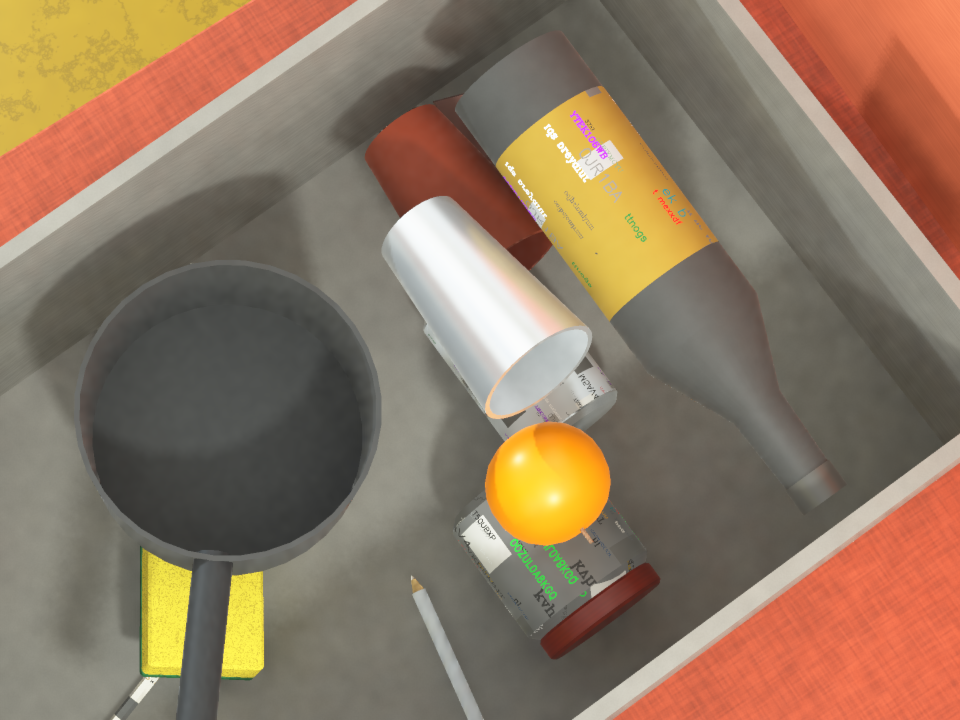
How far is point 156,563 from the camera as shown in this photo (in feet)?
4.744

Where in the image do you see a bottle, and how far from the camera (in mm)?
(640, 249), 1320 mm

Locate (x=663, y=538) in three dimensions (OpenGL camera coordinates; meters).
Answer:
(0.114, -0.111, -1.501)

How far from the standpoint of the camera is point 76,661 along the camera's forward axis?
1.490 metres

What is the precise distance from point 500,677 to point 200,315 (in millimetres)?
290

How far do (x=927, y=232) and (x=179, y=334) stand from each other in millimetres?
482

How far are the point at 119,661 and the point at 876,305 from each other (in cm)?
51.2

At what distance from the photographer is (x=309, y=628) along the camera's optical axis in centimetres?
149.3

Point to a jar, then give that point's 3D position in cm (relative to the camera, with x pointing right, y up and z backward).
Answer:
(559, 575), at (4.7, -12.6, -141.0)

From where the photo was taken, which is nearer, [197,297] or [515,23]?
[197,297]

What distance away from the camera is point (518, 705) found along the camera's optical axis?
1.482 m

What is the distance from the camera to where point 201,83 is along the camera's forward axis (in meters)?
1.565

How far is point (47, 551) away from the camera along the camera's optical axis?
4.933 feet

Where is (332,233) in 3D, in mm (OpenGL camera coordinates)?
(-94, 81, -1541)

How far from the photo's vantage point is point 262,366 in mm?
1434

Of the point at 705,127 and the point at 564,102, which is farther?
the point at 705,127

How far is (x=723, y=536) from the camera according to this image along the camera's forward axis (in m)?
1.501

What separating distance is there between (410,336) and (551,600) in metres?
0.212
